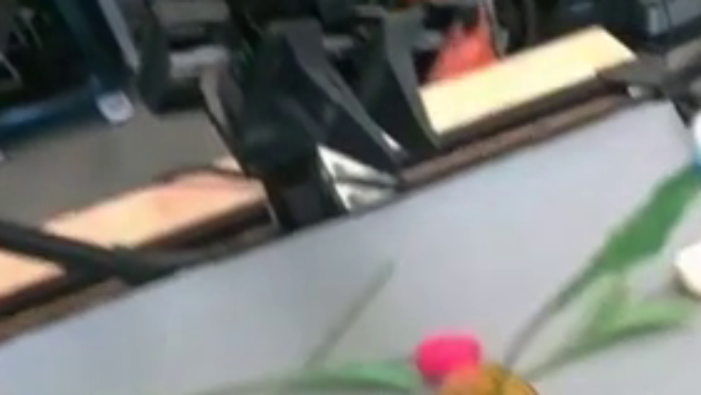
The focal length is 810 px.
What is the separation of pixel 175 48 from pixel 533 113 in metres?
0.48

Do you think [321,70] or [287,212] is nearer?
[321,70]

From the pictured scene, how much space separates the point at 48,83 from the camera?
2875 mm

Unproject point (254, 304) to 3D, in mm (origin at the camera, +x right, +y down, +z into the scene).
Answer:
(-78, 91, 683)

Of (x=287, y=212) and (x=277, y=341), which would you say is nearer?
(x=277, y=341)

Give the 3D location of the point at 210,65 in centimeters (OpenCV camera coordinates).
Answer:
(-6.3, -5.9, 39.3)

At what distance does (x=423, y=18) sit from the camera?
0.45m

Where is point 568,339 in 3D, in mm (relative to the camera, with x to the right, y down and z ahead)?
(162, 105, 576)

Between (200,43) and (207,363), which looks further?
(207,363)

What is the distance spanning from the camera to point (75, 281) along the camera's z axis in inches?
29.88

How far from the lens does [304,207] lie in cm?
72.8

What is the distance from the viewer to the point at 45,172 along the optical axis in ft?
8.63

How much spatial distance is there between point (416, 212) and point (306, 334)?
0.16 metres

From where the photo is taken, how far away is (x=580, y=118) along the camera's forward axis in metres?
0.76

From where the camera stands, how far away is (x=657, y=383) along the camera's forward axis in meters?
0.53

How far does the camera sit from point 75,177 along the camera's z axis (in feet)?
8.41

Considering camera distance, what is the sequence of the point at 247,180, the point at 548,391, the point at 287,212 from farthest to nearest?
the point at 247,180 → the point at 287,212 → the point at 548,391

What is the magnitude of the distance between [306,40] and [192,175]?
50.8 centimetres

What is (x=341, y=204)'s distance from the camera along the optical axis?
2.421 feet

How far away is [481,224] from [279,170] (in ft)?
0.58

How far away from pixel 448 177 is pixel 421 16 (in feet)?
1.06

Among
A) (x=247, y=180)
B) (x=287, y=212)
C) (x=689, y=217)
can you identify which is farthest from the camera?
(x=247, y=180)

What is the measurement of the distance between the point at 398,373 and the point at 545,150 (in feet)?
0.91
